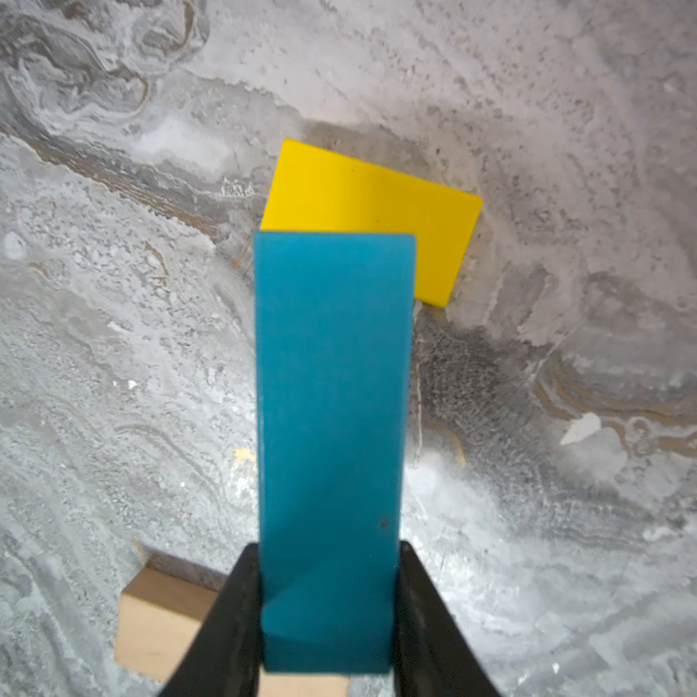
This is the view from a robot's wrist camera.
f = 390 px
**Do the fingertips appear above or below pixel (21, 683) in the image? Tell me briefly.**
In the image, the fingertips are above pixel (21, 683).

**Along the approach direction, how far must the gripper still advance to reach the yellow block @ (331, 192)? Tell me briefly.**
I'd say 2.3 inches.

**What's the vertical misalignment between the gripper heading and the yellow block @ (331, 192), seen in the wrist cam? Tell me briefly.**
A correction of 2.9 inches up.

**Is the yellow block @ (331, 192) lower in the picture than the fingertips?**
No.

